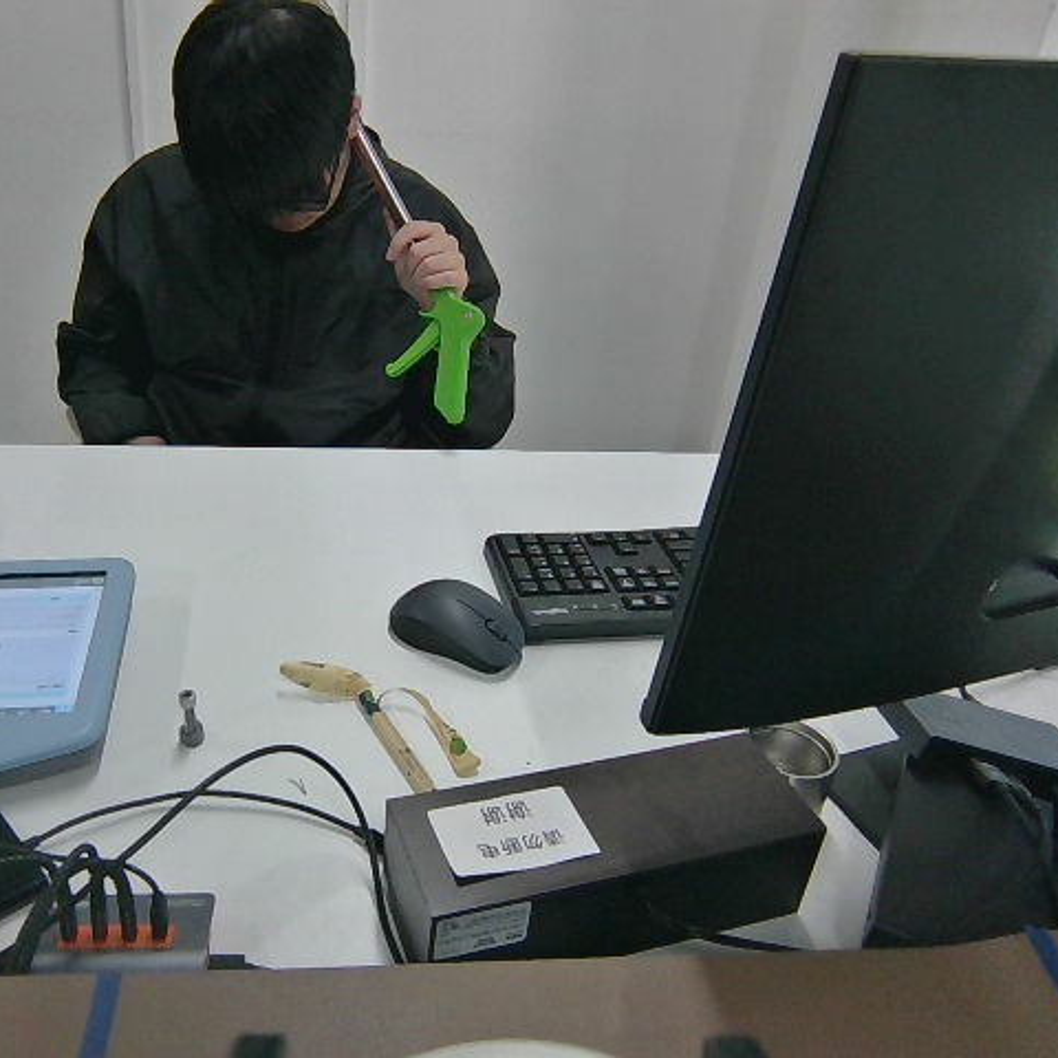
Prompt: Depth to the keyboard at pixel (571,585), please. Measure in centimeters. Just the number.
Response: 83.1

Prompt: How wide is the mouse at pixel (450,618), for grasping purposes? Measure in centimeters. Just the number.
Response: 6.0

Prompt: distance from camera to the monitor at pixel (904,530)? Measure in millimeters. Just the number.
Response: 464

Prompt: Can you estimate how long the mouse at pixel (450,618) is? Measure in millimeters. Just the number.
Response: 99

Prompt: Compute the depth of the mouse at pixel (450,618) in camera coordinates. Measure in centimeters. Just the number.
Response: 76.6

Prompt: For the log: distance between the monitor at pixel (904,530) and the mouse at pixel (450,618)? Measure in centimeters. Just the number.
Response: 36.5

